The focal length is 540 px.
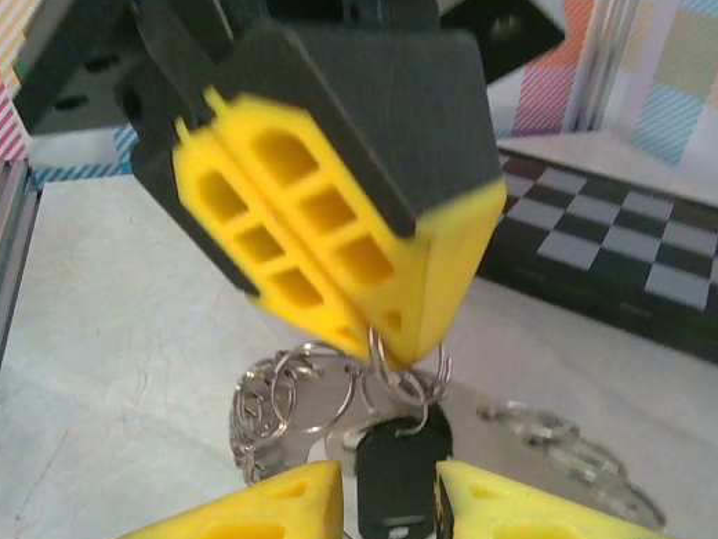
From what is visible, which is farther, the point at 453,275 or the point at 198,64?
the point at 453,275

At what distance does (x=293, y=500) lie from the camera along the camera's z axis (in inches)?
2.96

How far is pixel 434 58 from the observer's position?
101 millimetres

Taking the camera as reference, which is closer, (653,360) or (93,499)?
(93,499)

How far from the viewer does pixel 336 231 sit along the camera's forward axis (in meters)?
0.096

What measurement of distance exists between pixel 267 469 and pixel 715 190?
66.5 cm

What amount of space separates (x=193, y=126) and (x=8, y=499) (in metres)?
0.269

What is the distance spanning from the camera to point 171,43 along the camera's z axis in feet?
0.277

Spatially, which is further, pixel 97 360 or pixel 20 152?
pixel 20 152

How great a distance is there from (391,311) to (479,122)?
4.2 cm

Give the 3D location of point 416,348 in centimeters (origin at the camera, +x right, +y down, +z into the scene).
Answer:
(1.1, 1.6, 10.7)

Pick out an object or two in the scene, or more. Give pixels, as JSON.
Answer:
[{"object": "black key", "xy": [399, 484]}]

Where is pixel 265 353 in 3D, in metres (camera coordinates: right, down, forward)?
(-0.062, 0.056, 0.365)

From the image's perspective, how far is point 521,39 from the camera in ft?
0.525

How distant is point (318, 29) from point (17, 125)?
614mm

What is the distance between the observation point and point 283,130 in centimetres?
8.9

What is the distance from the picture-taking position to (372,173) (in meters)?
0.084

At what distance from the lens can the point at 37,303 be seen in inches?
15.67
